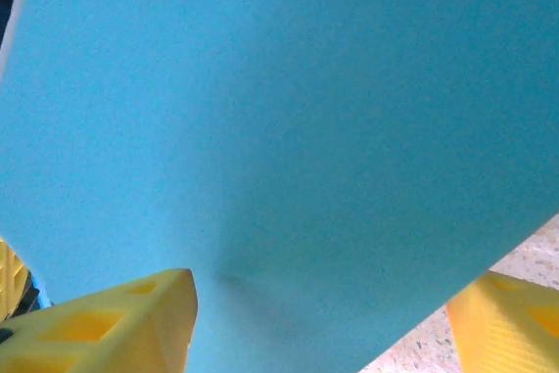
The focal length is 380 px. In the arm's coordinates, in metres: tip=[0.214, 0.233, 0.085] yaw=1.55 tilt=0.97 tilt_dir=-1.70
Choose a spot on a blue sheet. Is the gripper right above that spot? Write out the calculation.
Blue sheet: pixel (323, 110)
Spot straight below the gripper: (321, 287)
Offset right in the image: about -0.005 m
Offset up in the image: about 0.042 m
Image right, in the arm's axes = (cos(yaw), sin(yaw)) = (cos(1.55), sin(1.55)) = (0.021, 1.000)
Image up, in the arm's axes = (-sin(yaw), cos(yaw)) = (-1.000, 0.021)
Move = offset right * image right + offset up * image up = -0.005 * (0.021, 1.000) + 0.042 * (-1.000, 0.021) = (-0.042, -0.004) m
New position = tip + move = (0.214, 0.233) + (-0.042, -0.004) = (0.172, 0.229) m
Length of the move = sqrt((-0.042)^2 + (-0.004)^2) = 0.042 m
Lined up (within 0.02 m)? 0.042 >= 0.02, so no
